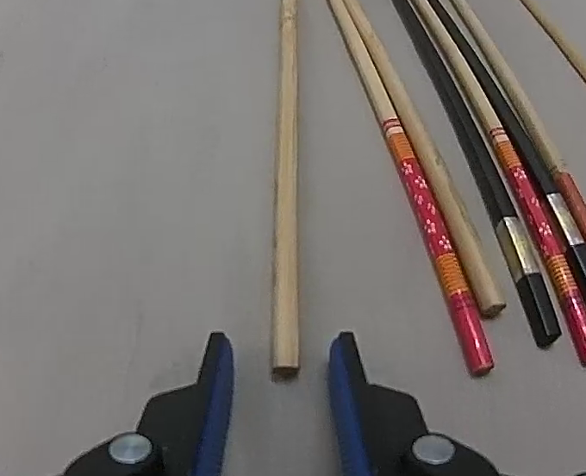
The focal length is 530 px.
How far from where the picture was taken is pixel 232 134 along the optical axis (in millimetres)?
167

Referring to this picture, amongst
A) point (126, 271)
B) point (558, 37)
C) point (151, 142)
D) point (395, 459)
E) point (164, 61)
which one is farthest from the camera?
point (558, 37)

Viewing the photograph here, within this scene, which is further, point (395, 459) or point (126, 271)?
point (126, 271)

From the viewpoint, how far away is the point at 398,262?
146 millimetres

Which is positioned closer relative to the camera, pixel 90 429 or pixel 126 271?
pixel 90 429

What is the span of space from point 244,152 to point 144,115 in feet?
0.123

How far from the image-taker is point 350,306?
0.450ft

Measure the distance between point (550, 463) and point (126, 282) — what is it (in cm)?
12.0

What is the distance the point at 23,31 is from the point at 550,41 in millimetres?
241

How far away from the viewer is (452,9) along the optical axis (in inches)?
9.01

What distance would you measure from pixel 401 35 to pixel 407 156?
7.5 centimetres

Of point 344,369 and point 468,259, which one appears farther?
point 468,259

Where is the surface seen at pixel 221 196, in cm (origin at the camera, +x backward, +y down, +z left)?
(-15.3, -1.2, 2.1)

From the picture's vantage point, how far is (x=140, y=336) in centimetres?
12.7

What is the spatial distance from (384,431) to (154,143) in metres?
0.114

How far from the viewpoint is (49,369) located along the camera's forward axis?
4.69 inches

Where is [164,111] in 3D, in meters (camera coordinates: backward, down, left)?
(-0.171, -0.042, 0.043)

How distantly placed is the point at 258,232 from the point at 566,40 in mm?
190

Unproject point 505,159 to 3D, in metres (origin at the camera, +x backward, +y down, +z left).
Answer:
(-0.168, -0.026, -0.072)

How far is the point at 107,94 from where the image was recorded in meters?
0.173

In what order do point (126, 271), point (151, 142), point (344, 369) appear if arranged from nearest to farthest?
1. point (344, 369)
2. point (126, 271)
3. point (151, 142)

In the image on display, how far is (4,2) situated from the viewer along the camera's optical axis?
205 mm

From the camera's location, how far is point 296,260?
14.2cm
